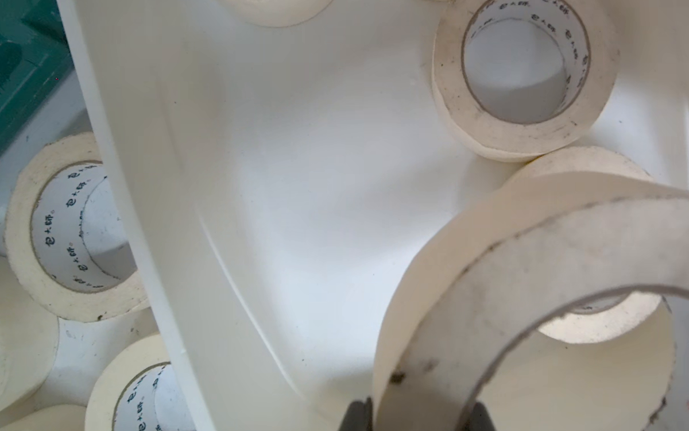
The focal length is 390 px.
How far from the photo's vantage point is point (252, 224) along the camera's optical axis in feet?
0.968

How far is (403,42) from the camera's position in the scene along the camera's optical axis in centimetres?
27.0

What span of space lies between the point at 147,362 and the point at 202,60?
197 millimetres

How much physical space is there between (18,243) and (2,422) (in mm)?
140

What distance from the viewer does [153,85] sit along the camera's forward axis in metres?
0.255

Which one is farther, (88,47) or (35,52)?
(35,52)

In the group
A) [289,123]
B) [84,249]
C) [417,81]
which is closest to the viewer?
[417,81]

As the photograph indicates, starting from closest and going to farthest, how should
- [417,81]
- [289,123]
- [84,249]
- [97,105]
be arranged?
1. [97,105]
2. [417,81]
3. [289,123]
4. [84,249]

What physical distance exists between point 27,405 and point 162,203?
22.0cm

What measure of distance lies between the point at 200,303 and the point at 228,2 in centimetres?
18.0

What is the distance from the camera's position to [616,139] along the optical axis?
0.782 feet

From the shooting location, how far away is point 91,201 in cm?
32.7

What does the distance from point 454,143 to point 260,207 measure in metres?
0.147

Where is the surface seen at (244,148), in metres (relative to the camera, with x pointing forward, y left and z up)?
(0.297, 0.068, 0.046)

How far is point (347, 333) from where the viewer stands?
0.283 m

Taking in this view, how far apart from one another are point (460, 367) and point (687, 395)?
0.081m

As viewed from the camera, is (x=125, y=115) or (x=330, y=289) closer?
(x=125, y=115)

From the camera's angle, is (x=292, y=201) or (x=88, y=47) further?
(x=292, y=201)

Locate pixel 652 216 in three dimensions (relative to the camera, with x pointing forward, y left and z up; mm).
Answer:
(59, -54, 0)

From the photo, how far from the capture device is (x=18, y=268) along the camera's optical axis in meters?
0.296

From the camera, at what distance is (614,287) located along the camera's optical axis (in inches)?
2.46

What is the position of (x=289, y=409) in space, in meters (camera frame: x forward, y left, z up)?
(0.262, 0.032, -0.116)

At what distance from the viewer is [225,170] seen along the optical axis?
0.295 metres
